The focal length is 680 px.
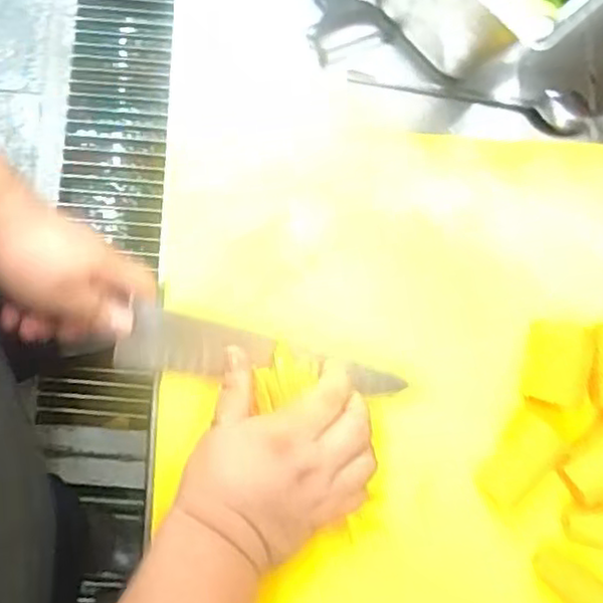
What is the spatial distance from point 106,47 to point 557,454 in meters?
1.225

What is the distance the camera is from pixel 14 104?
4.328 ft

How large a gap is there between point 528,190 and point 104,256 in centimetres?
32.5

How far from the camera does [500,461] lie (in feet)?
1.703

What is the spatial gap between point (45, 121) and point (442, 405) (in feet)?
3.692

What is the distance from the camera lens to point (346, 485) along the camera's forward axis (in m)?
0.471

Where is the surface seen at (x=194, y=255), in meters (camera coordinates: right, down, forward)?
(-0.081, -0.035, 0.508)

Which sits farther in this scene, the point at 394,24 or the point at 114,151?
the point at 114,151

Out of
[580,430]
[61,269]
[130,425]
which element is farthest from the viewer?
[130,425]

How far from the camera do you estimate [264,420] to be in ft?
1.493

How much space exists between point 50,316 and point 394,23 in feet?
1.246

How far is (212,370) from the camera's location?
502 millimetres

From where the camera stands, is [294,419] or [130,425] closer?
[294,419]

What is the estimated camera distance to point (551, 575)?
0.518 meters

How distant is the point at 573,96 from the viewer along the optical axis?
62.8 cm

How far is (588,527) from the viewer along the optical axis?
51.9cm

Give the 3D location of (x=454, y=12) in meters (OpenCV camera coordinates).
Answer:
(0.112, -0.214, 0.506)

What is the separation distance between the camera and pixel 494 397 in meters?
0.524

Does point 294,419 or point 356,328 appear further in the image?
point 356,328

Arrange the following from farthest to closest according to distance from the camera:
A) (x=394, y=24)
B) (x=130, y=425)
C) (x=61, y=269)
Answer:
(x=130, y=425)
(x=394, y=24)
(x=61, y=269)

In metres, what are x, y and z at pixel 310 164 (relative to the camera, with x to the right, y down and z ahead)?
(0.006, -0.108, 0.532)

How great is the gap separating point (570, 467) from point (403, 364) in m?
0.129

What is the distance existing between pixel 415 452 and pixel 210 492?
0.163 m
